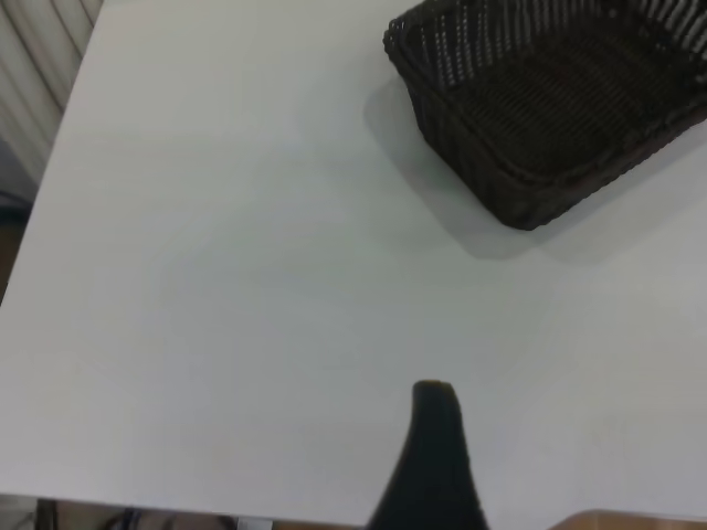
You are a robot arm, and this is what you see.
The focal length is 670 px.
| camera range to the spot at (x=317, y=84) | 61.0 centimeters. |
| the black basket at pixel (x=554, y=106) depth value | 58.9 centimeters. |
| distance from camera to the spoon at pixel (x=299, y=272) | Spoon not found. |
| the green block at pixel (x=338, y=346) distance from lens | No green block visible. |
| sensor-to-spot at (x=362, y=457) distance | 47.8 centimeters. |
